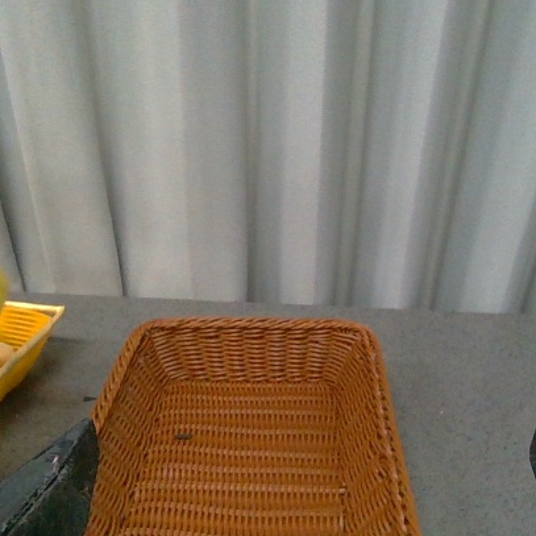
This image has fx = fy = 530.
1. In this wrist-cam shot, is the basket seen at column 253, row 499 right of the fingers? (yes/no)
no
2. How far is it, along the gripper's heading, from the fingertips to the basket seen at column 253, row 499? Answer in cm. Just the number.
20.6
